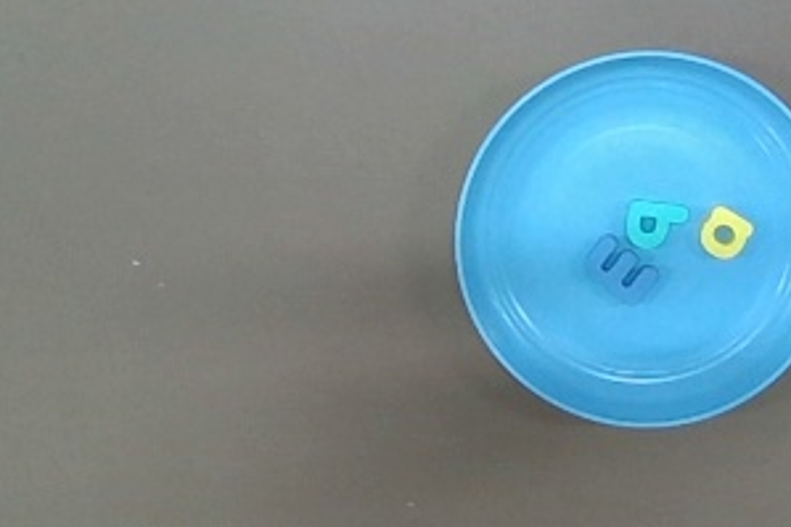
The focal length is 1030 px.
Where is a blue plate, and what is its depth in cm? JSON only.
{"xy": [646, 223], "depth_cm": 54.4}
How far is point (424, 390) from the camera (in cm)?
56.7
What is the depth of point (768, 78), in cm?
54.0
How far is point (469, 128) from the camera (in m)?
0.548
